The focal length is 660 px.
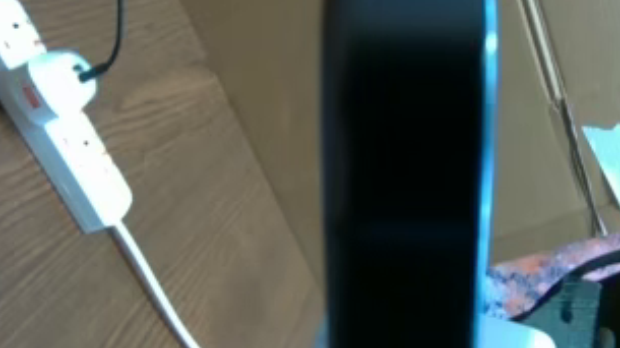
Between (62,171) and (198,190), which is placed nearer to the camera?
(62,171)

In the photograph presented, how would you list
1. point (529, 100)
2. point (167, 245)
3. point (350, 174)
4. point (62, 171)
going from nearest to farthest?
1. point (350, 174)
2. point (62, 171)
3. point (167, 245)
4. point (529, 100)

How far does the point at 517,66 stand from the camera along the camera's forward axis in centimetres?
87.5

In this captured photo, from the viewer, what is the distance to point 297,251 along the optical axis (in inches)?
40.88

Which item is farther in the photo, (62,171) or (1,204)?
(62,171)

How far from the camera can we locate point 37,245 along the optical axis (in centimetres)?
56.1

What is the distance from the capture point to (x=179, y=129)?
32.59 inches

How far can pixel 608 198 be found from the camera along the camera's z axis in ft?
2.995

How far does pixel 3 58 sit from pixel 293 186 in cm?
51.3

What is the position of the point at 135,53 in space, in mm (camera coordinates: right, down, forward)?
(-194, -135, 793)

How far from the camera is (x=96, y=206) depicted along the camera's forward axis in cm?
60.5

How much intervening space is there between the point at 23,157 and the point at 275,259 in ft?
1.429

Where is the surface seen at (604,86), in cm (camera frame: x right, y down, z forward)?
(40.1, -12.0, 85.9)

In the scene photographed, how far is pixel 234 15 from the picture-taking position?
0.943 m

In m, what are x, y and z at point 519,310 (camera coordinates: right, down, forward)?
(0.338, 0.220, 1.021)

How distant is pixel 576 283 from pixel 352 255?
22.8 centimetres

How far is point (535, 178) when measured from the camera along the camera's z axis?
3.035 feet

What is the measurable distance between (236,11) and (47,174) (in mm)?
428

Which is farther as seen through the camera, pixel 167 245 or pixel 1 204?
pixel 167 245

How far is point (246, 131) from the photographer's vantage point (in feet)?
3.284

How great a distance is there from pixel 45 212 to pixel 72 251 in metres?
0.039

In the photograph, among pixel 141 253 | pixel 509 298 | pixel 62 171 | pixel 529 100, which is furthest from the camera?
pixel 509 298

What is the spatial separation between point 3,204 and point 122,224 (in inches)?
5.47
